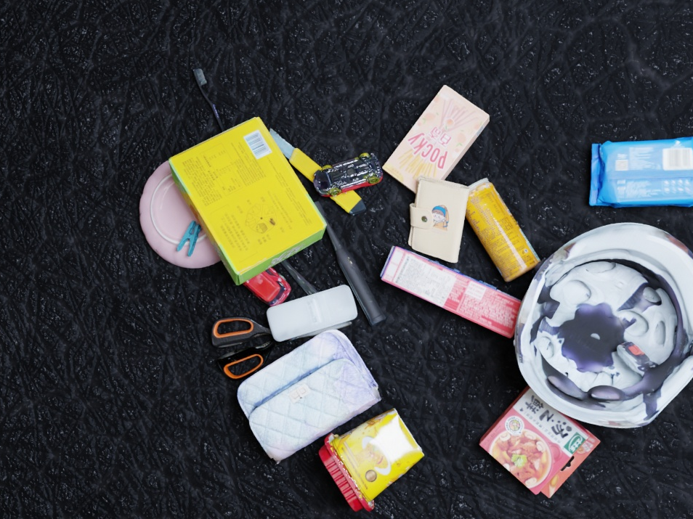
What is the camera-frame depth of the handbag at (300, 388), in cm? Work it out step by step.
Edges: (250, 427), (362, 358)
True span parallel to the image plane ≈ 19.8 cm
Span in pixels = √((362 − 250)² + (427 − 358)²) = 132 px
Focal length ≈ 670 px
Distance from the camera = focal length × true span ÷ span in pixels = 670 × 19.8 ÷ 132 = 100.5 cm
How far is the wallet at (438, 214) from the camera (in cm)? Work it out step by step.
Edges: (443, 180), (430, 256)
True span parallel to the image plane ≈ 11.3 cm
Span in pixels = √((443 − 430)² + (256 − 180)²) = 77 px
Distance from the camera = focal length × true span ÷ span in pixels = 670 × 11.3 ÷ 77 = 98.3 cm
